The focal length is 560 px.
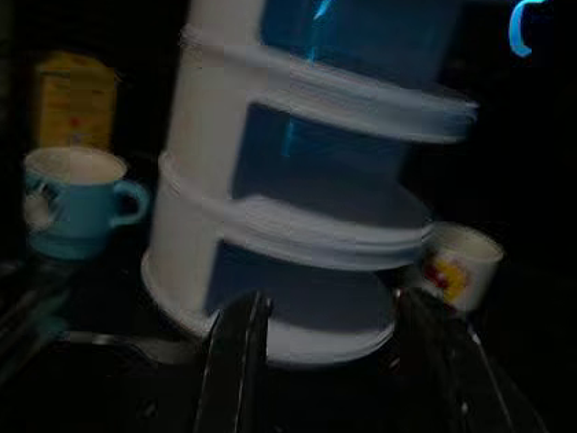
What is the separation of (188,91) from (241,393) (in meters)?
0.354

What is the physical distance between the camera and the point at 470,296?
20.87 inches

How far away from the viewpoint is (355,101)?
35.5 centimetres

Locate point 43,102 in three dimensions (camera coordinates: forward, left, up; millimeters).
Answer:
(513, 224, 105)

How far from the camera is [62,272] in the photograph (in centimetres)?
47.6

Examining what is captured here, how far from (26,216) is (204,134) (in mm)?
202

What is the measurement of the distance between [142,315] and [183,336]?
0.040m

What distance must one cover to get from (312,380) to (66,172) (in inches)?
11.33

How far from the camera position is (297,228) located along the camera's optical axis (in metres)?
0.392

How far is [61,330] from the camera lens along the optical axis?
40.9 cm

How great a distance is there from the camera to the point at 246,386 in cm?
7.7

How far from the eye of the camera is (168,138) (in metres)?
0.441

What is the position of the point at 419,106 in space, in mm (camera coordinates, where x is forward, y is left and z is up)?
(366, -86, 72)

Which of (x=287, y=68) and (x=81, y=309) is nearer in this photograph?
(x=287, y=68)

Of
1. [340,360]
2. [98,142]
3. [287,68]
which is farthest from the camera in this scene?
[98,142]

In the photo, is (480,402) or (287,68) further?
(287,68)

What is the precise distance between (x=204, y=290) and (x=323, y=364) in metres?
0.110

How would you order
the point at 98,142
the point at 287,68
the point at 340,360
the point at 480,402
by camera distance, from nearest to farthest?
the point at 480,402 < the point at 287,68 < the point at 340,360 < the point at 98,142

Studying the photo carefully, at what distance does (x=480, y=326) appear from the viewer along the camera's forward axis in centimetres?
56.7

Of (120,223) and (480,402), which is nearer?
(480,402)

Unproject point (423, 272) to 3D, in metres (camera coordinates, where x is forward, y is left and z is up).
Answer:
(0.536, -0.130, -0.054)

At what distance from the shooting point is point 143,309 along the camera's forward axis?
0.460 m

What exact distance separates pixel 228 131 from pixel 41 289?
0.670 ft
